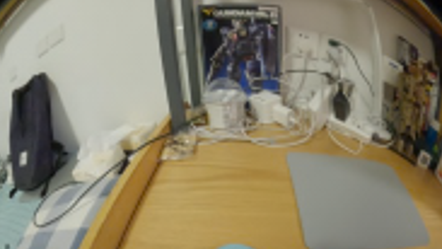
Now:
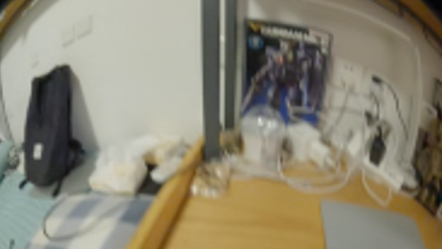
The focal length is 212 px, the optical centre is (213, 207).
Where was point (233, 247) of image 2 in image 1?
[201, 198]
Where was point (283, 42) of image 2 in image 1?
[235, 20]
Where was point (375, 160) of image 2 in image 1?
[341, 116]
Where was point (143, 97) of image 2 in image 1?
[116, 92]
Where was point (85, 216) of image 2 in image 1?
[70, 200]
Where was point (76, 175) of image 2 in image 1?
[61, 173]
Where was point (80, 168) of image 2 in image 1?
[65, 166]
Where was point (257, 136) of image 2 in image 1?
[218, 104]
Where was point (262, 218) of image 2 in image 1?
[228, 172]
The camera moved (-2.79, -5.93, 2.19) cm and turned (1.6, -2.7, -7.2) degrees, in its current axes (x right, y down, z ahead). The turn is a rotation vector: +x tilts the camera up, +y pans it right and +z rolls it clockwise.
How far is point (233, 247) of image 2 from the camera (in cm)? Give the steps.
In image 1: (201, 198)
Lens distortion: small
With the camera's turn undone = (201, 198) rotated by (-1.6, 2.7, 7.2) degrees = (212, 203)
Disparity in y = 203 − 247 = -44 px
Pixels from centre = 203 − 207 = -4 px
Depth = (focal length × move down − pixels from centre × move ahead) / disparity = (212 × (-5.93) − (-4) × 2.19) / (-44) = (-1257.16 − (-8.76)) / (-44) = -1248.4 / (-44) = 28.4 cm
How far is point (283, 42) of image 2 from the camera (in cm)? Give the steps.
In image 1: (235, 20)
Lens distortion: too large to triangulate
Depth ≈ 32.1 cm
